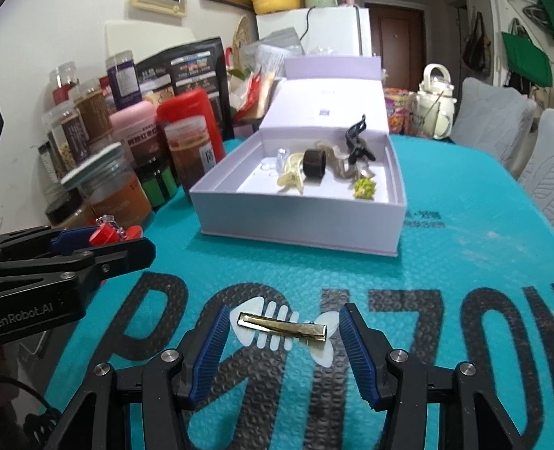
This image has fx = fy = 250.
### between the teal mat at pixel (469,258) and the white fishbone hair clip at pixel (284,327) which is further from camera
the teal mat

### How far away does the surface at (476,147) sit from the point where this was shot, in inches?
roughly 23.5 in

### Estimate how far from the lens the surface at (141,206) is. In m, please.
roughly 0.308 m

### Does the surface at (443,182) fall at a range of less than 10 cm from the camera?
no

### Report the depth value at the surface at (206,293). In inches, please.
roughly 8.5 in

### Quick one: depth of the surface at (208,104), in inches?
roughly 15.6 in

